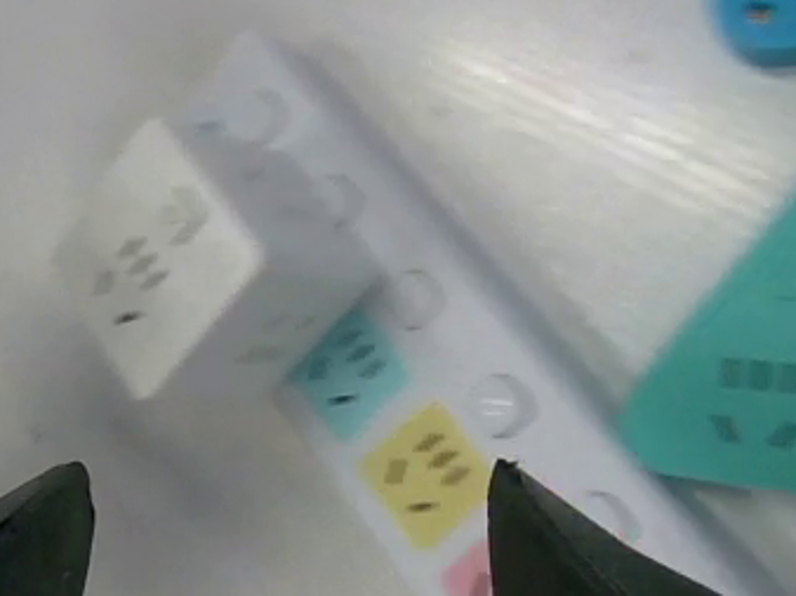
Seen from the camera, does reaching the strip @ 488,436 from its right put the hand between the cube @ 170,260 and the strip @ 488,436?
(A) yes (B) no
B
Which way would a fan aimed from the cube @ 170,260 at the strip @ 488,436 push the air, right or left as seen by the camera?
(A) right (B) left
A
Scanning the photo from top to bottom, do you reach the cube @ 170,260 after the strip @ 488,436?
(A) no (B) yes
A
